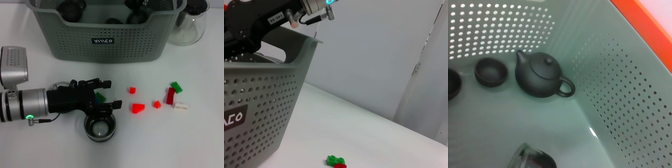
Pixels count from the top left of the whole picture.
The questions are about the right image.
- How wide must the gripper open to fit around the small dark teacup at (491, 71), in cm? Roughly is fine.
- approx. 5cm
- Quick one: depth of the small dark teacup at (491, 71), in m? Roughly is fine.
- approx. 0.32m
